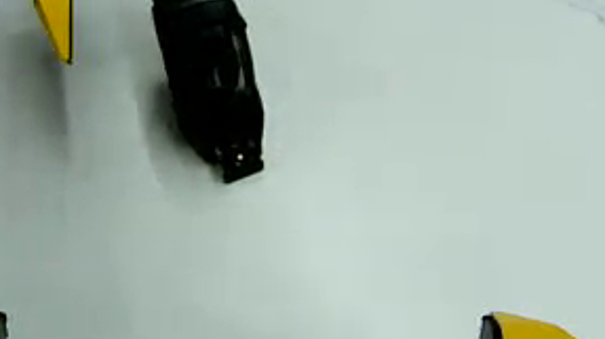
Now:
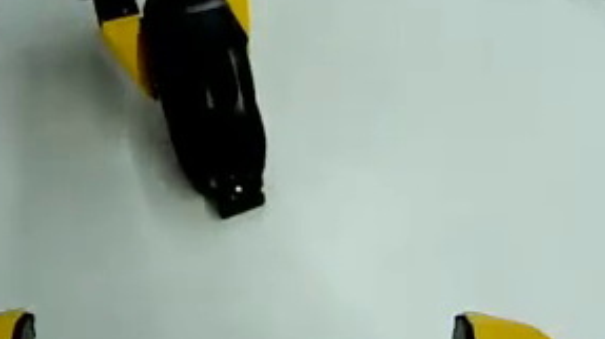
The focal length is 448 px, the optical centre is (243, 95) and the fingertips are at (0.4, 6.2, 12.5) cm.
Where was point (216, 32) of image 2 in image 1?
[218, 18]
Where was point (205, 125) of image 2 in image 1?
[210, 103]
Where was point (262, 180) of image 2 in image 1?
[261, 149]
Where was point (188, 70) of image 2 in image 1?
[193, 53]
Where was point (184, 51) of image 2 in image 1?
[190, 36]
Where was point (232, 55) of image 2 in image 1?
[235, 40]
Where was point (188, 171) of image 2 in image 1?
[195, 145]
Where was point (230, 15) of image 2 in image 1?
[231, 3]
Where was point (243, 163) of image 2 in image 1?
[244, 134]
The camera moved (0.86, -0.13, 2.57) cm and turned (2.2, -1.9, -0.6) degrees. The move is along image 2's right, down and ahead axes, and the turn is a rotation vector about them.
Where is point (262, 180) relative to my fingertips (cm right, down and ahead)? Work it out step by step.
In image 1: (261, 149)
Lens distortion: small
Without the rotation = (261, 149) rotated by (-2.2, 1.9, 0.6) degrees = (275, 167)
Shift in x = 275 − 262 = 13 px
Pixels from centre = 275 − 243 = 32 px
Depth = (focal length × move right − pixels from centre × move ahead) / shift = (448 × 0.86 − 32 × 2.57) / 13 = (385.28 − 82.24) / 13 = 303.04 / 13 = 23.3 cm
Right of the camera = (x − centre x) × depth / focal length = (262 − 243) × 23.3 / 448 = 1.0 cm
Down from the camera = (y − centre y) × depth / focal length = (180 − 95) × 23.3 / 448 = 4.4 cm
From the fingertips = (right, down, depth) − fingertips = (1.0, 4.4, 23.3) − (0.4, 6.2, 12.5) = (0.6, -1.8, 10.8) cm
Would the fingertips close on that exact spot? no
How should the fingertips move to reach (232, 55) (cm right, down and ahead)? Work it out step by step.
In image 1: (235, 40)
Lens distortion: small
Without the rotation = (235, 40) rotated by (-2.2, 1.9, 0.6) degrees = (250, 57)
Shift in x = 250 − 232 = 18 px
Pixels from centre = 250 − 243 = 7 px
Depth = (focal length × move right − pixels from centre × move ahead) / shift = (448 × 0.86 − 7 × 2.57) / 18 = (385.28 − 17.99) / 18 = 367.29 / 18 = 20.4 cm
Right of the camera = (x − centre x) × depth / focal length = (232 − 243) × 20.4 / 448 = -0.5 cm
Down from the camera = (y − centre y) × depth / focal length = (55 − 95) × 20.4 / 448 = -1.8 cm
From the fingertips = (right, down, depth) − fingertips = (-0.5, -1.8, 20.4) − (0.4, 6.2, 12.5) = (-0.9, -8.0, 7.9) cm
Would the fingertips close on that exact spot? no
